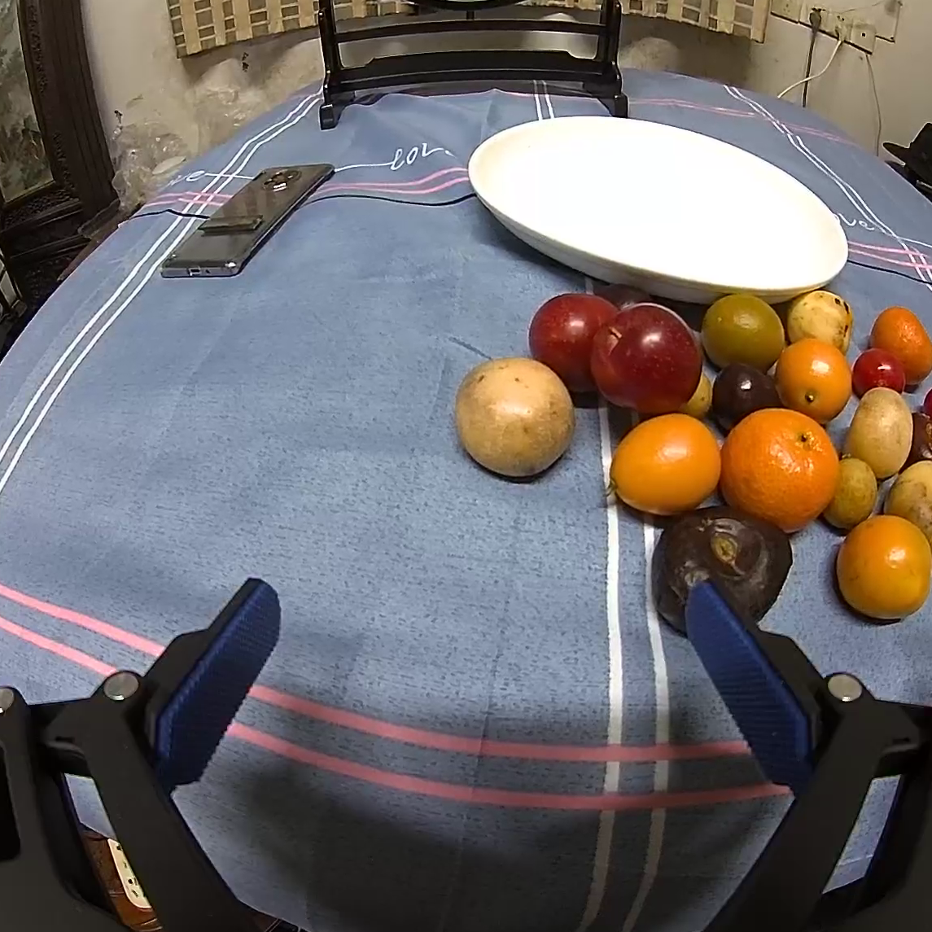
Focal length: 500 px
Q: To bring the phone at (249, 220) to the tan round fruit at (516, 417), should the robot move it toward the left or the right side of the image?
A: right
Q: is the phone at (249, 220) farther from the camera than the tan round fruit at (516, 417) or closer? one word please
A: farther
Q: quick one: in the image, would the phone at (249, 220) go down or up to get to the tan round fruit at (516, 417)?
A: down
